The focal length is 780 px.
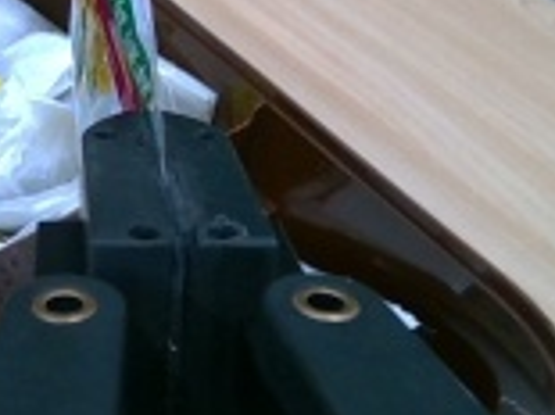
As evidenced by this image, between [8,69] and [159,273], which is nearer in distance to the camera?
[159,273]

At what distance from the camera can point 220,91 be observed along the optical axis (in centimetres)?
26.3

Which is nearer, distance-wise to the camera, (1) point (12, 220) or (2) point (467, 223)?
(1) point (12, 220)

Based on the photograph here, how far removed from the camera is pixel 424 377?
0.07 metres

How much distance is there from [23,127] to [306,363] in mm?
184

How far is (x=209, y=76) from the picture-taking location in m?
0.26

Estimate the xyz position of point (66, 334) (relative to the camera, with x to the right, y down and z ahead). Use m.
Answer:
(-0.018, 0.011, 0.065)

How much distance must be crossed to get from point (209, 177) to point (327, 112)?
252 millimetres

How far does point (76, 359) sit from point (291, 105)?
0.19m

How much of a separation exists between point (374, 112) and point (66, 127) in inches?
6.06

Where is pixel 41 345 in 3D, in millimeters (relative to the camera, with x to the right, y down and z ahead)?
(-19, 12, 64)

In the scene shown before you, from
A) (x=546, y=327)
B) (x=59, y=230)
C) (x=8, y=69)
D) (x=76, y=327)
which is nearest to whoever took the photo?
(x=76, y=327)

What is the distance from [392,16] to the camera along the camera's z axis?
39.3 centimetres

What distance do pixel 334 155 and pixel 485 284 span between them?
0.05 meters

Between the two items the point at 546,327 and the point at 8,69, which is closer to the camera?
the point at 546,327

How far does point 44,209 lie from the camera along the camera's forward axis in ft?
0.70

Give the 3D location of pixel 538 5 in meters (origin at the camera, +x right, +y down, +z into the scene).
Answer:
(0.127, -0.102, 0.421)

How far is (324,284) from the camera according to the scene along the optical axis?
79mm

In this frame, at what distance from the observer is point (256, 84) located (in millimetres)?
251

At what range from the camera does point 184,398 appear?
8.4 cm

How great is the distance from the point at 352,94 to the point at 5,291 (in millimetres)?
194

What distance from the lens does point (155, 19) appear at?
270 millimetres

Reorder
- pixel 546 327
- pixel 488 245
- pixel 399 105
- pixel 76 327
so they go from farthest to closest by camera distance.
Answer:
pixel 399 105
pixel 488 245
pixel 546 327
pixel 76 327
